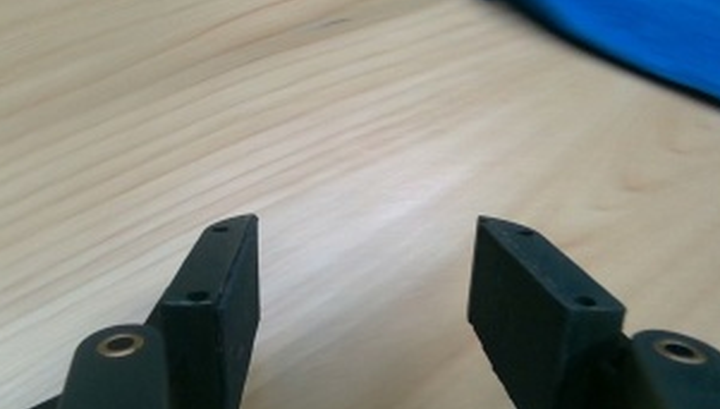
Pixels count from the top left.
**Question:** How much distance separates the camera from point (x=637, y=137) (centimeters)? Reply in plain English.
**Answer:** Close to 19.8 cm.

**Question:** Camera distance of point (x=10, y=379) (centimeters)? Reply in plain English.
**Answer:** The camera is 10.7 cm from point (x=10, y=379).

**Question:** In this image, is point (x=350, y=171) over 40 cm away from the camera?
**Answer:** no

